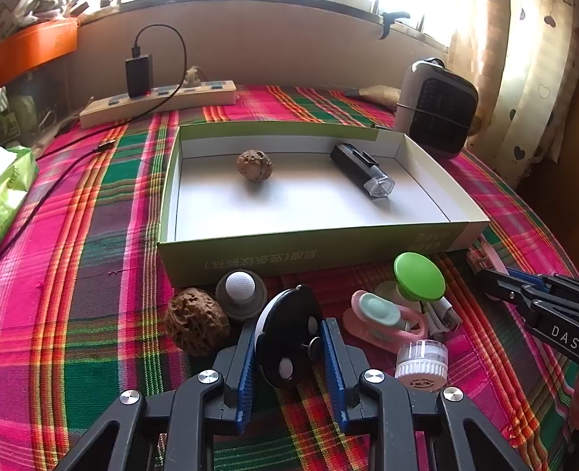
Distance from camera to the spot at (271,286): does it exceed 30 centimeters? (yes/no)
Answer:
No
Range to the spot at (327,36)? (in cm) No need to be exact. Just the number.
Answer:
45
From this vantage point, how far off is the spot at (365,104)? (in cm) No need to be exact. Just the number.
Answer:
48
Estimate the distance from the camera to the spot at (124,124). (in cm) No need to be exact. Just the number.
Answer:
30
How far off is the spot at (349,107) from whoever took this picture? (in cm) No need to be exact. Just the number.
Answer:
44
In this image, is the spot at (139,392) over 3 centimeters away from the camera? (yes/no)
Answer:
Yes
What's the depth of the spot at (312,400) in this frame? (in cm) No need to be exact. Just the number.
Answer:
10
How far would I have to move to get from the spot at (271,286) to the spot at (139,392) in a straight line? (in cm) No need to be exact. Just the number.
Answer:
9
